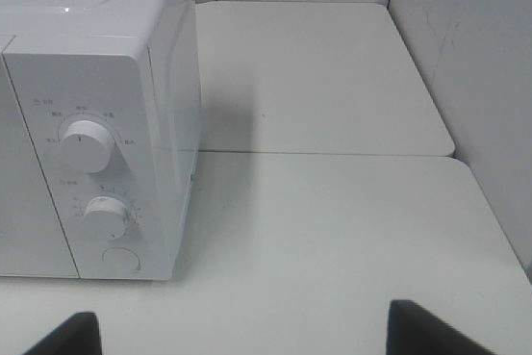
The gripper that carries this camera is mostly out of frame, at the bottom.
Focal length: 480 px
Prompt: Tell me if the tool tip is pointed at the knob at (87, 143) with no more than 5 cm of miss.
Options: Yes | No
Response: No

